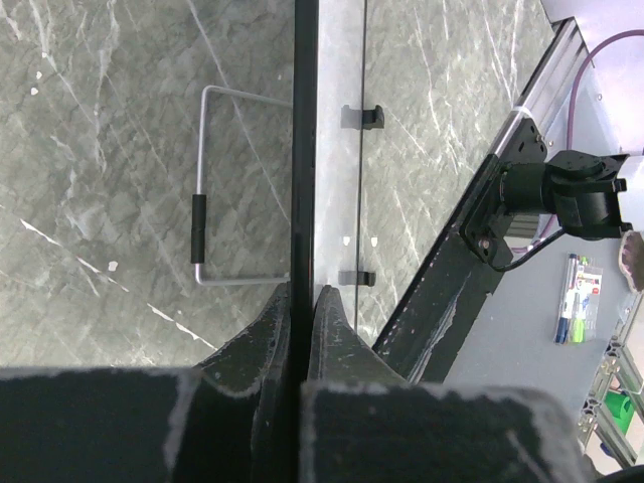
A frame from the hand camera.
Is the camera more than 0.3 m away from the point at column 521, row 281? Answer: yes
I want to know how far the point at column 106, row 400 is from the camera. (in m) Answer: approx. 0.033 m
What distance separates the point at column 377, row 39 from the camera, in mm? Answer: approx. 426 mm
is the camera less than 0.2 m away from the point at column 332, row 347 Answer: yes
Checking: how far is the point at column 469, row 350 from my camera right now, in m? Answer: approx. 0.549 m
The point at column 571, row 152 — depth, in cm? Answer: approx. 48.4 cm
